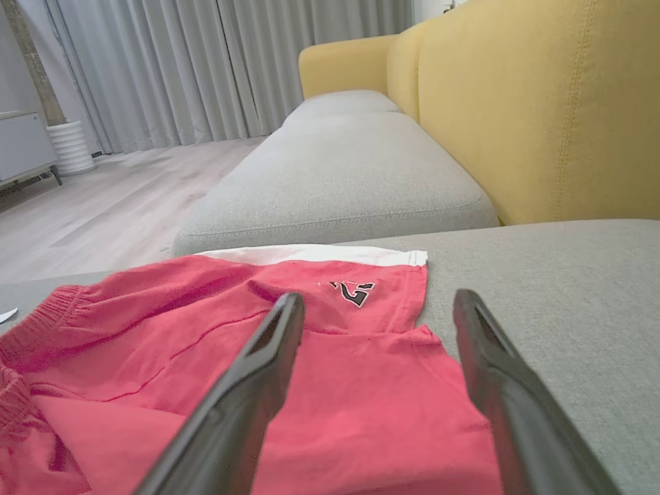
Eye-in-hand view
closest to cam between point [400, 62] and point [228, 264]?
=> point [228, 264]
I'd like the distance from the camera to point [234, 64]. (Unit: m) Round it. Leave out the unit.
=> 3.44
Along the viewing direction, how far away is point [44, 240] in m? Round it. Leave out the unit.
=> 1.80
